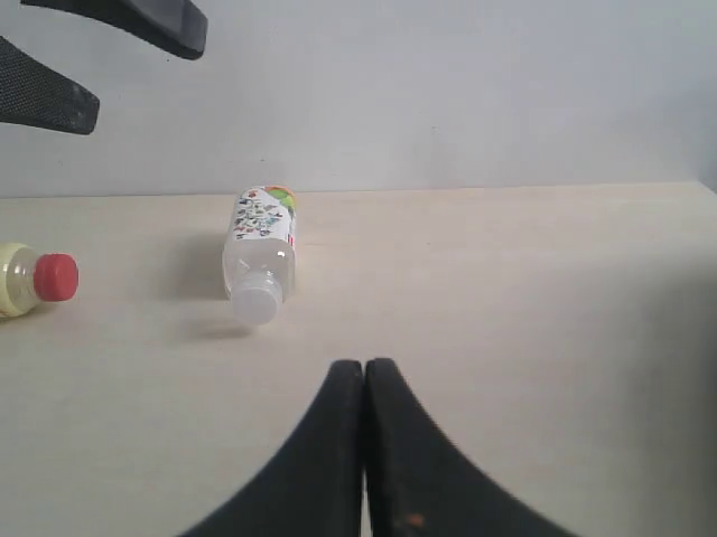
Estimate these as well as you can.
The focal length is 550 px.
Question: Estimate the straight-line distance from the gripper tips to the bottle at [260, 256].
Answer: 338 millimetres

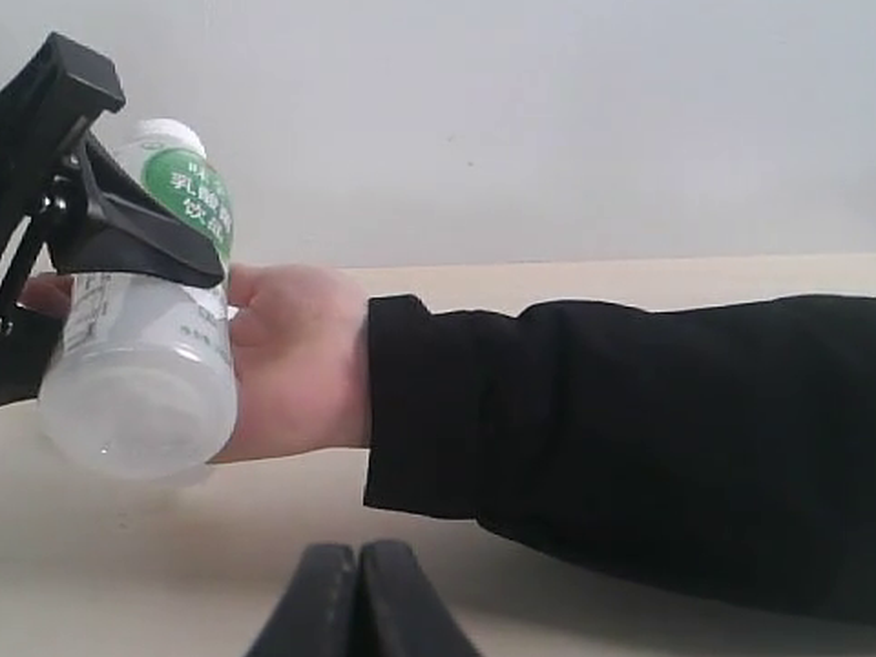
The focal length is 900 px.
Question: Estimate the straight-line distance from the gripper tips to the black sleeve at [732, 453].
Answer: 243 millimetres

